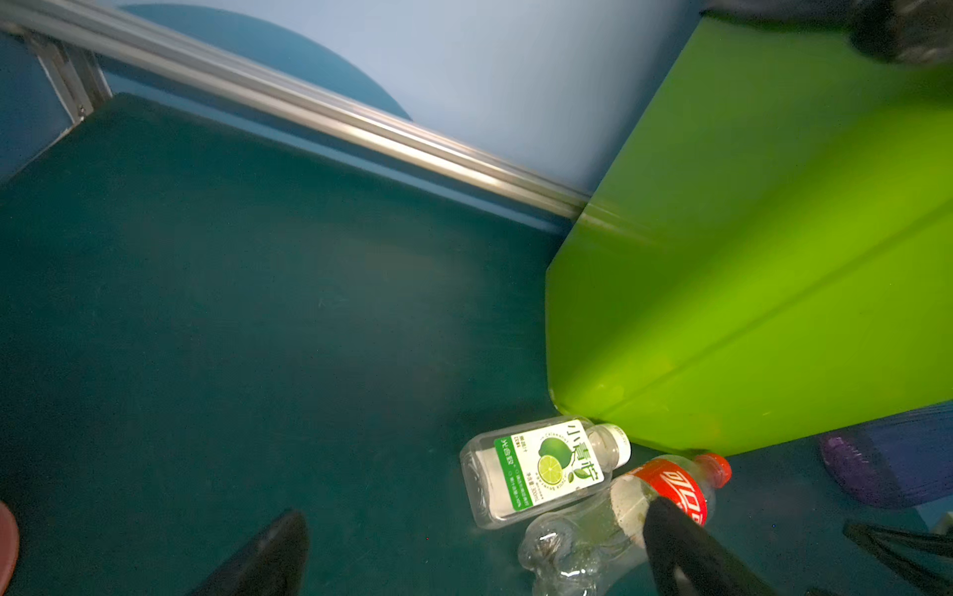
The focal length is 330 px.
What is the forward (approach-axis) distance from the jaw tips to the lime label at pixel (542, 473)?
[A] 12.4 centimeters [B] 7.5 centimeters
A
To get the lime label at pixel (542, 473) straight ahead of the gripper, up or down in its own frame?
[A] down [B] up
A
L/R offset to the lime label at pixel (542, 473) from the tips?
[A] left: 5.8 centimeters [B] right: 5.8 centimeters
B
